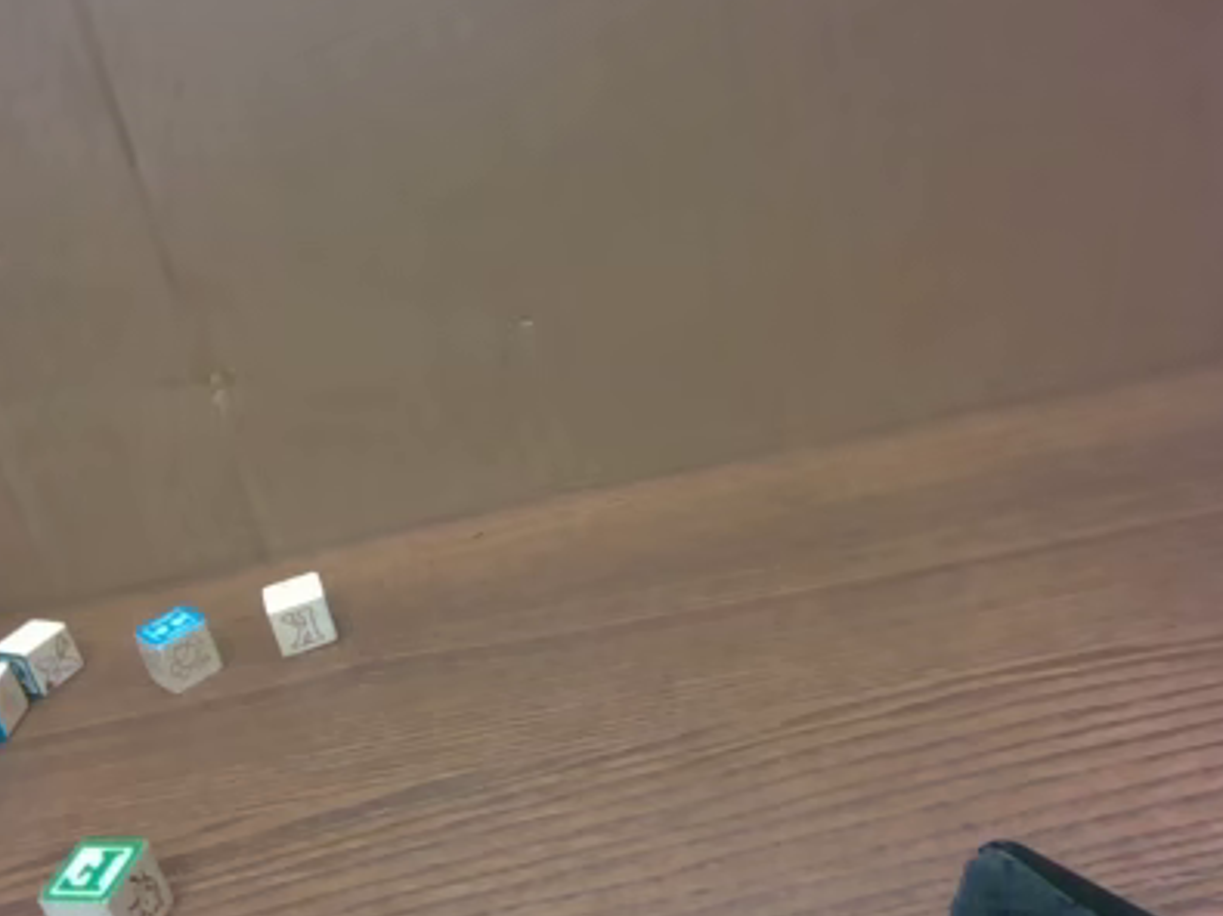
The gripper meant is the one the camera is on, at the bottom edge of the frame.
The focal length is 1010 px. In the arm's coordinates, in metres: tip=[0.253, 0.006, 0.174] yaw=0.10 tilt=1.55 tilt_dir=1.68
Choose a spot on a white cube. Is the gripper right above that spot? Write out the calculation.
White cube: pixel (292, 598)
Going straight down, the gripper lands: below the image
Error right in the image ≈ -0.137 m
Error up in the image ≈ 0.377 m
Image right, in the arm's axes = (cos(yaw), sin(yaw)) = (cos(0.10), sin(0.10)) = (0.995, 0.100)
Image up, in the arm's axes = (-sin(yaw), cos(yaw)) = (-0.100, 0.995)
Move = error right × image right + error up × image up = -0.137 × (0.995, 0.100) + 0.377 × (-0.100, 0.995) = (-0.174, 0.361) m
Goal = tip + move = (0.253, 0.006) + (-0.174, 0.361) = (0.079, 0.367) m
Distance to move = √((-0.174)² + 0.361²) = 0.401 m
Lined up (within 0.02 m)? 0.401 ≥ 0.02, so no
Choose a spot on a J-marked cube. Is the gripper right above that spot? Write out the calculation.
J-marked cube: pixel (106, 898)
Going straight down, the gripper lands: below the image
Error right in the image ≈ -0.170 m
Error up in the image ≈ 0.182 m
Image right, in the arm's axes = (cos(yaw), sin(yaw)) = (cos(0.10), sin(0.10)) = (0.995, 0.100)
Image up, in the arm's axes = (-sin(yaw), cos(yaw)) = (-0.100, 0.995)
Move = error right × image right + error up × image up = -0.170 × (0.995, 0.100) + 0.182 × (-0.100, 0.995) = (-0.187, 0.164) m
Goal = tip + move = (0.253, 0.006) + (-0.187, 0.164) = (0.066, 0.170) m
Distance to move = √((-0.187)² + 0.164²) = 0.249 m
Lined up (within 0.02 m)? 0.249 ≥ 0.02, so no
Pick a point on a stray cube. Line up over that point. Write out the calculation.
Stray cube: pixel (178, 645)
Going straight down, the gripper lands: below the image
Error right in the image ≈ -0.197 m
Error up in the image ≈ 0.359 m
Image right, in the arm's axes = (cos(yaw), sin(yaw)) = (cos(0.10), sin(0.10)) = (0.995, 0.100)
Image up, in the arm's axes = (-sin(yaw), cos(yaw)) = (-0.100, 0.995)
Move = error right × image right + error up × image up = -0.197 × (0.995, 0.100) + 0.359 × (-0.100, 0.995) = (-0.232, 0.338) m
Goal = tip + move = (0.253, 0.006) + (-0.232, 0.338) = (0.021, 0.344) m
Distance to move = √((-0.232)² + 0.338²) = 0.410 m
Lined up to begin with (within 0.02 m)? 0.410 ≥ 0.02, so no
